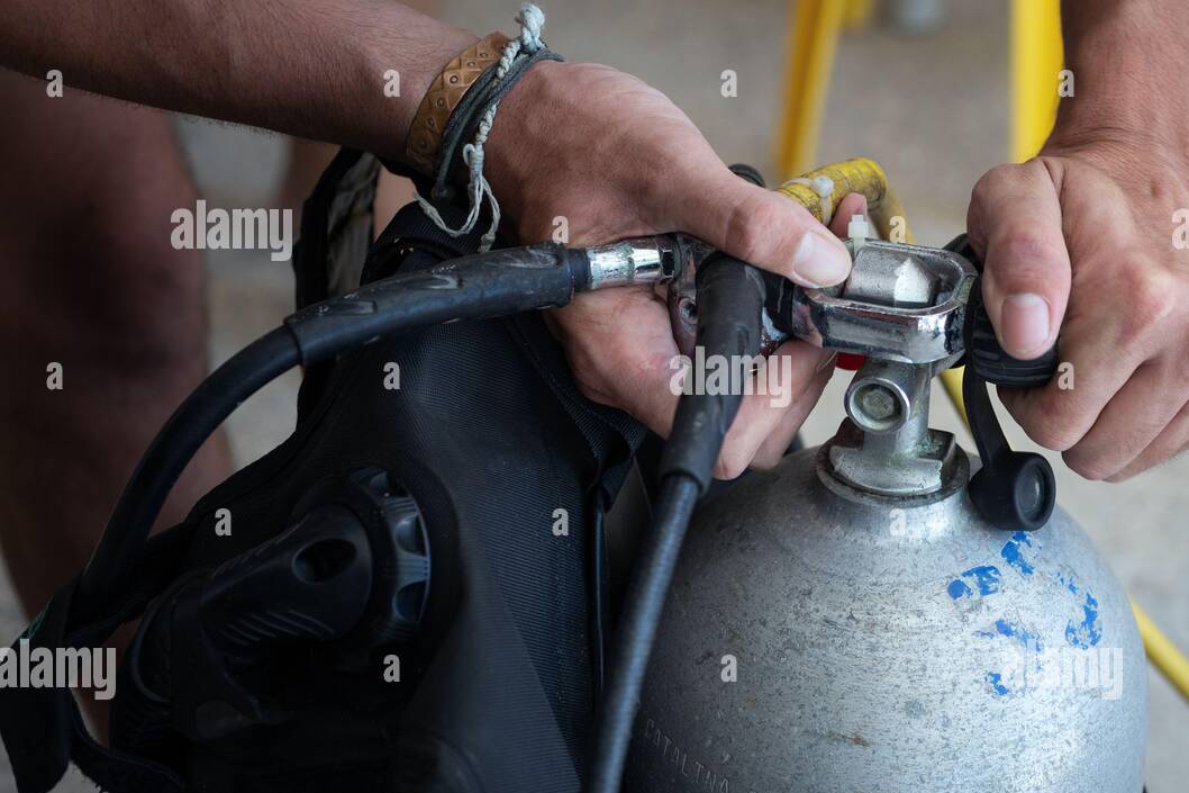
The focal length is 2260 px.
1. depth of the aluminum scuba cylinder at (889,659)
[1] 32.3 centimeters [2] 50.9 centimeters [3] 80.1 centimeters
[3]
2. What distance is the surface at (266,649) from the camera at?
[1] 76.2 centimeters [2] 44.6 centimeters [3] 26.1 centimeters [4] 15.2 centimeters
[1]
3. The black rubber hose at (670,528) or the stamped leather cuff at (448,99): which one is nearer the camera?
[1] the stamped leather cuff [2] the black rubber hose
[2]
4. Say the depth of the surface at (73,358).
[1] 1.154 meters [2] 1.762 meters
[1]
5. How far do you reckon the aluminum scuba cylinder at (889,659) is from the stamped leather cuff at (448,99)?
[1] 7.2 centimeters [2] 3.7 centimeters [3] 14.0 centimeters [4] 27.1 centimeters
[4]
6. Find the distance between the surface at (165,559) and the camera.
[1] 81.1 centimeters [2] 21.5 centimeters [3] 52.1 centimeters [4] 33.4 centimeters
[1]
